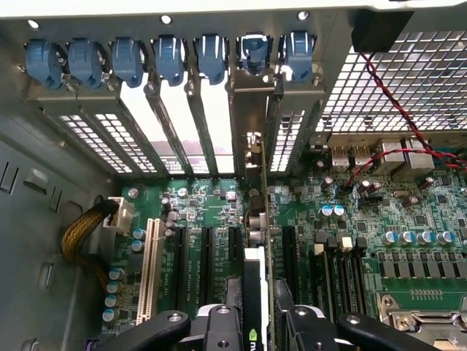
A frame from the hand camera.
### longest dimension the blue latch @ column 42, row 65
0.8in

